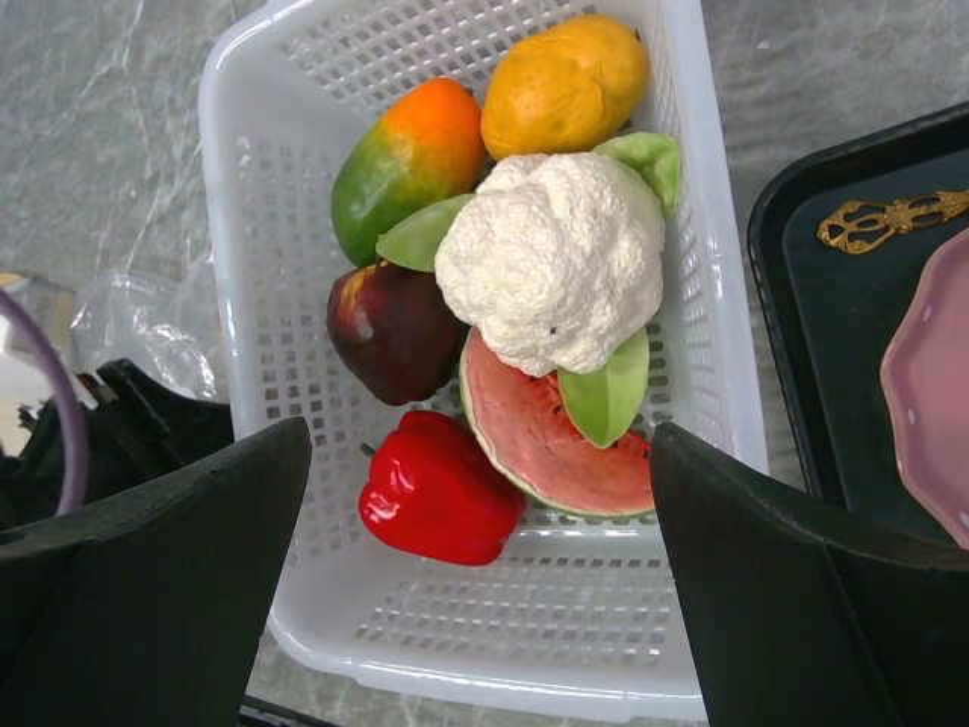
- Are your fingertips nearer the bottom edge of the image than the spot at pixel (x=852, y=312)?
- Yes.
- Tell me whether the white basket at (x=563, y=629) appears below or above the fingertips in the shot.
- Below.
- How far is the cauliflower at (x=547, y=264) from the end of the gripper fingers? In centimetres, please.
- 12.8 cm.
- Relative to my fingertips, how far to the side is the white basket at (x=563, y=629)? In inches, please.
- Right by 1.5 in.
